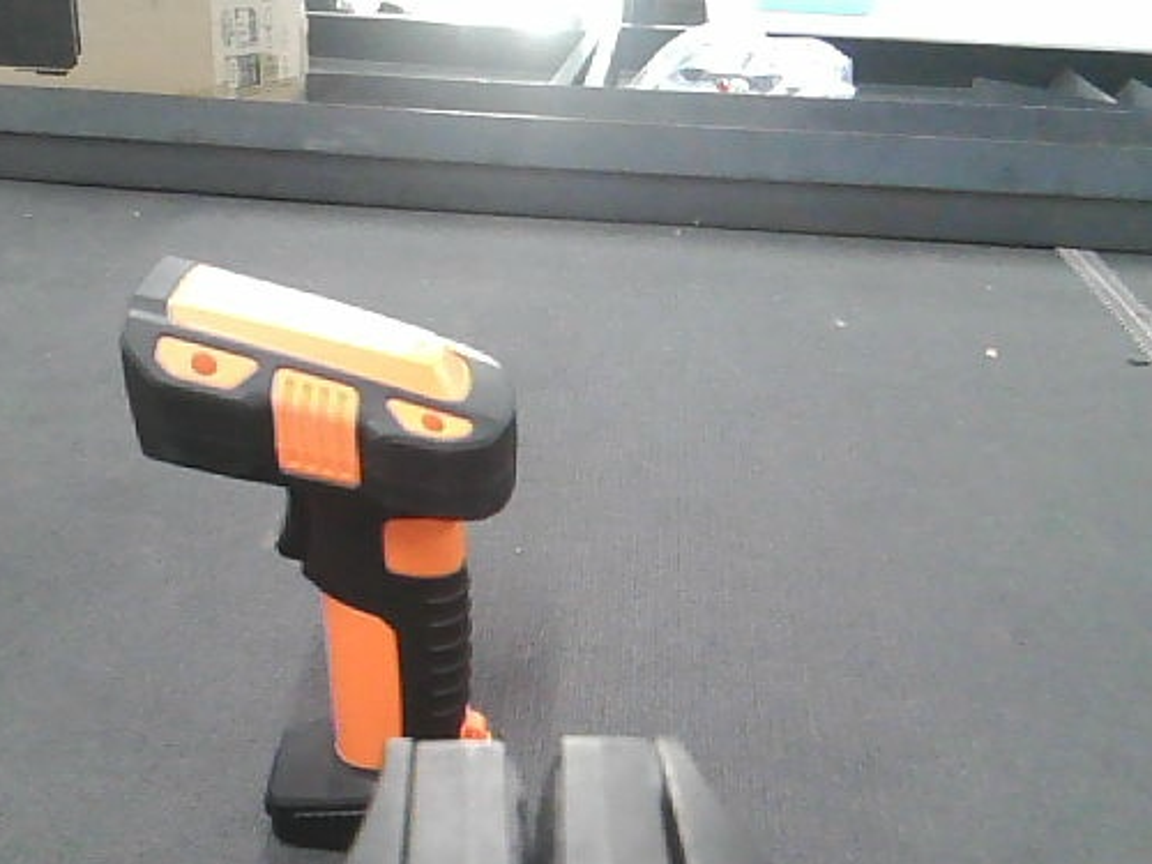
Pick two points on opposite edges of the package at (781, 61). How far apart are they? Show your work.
Real span: about 26.4 cm
Edge pixels: (657, 54), (850, 65)
Span in the image = sqrt((850 - 657)^2 + (65 - 54)^2) = 193 px
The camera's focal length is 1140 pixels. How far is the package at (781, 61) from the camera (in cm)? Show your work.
Depth = focal length * real span / span in the image = 1140 * 26.4 / 193 = 155.9 cm
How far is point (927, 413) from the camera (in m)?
0.65
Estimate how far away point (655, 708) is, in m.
0.44
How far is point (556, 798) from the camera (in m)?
0.10
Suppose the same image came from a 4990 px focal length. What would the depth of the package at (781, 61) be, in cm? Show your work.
Depth = focal length * real span / span in the image = 4990 * 26.4 / 193 = 682.6 cm
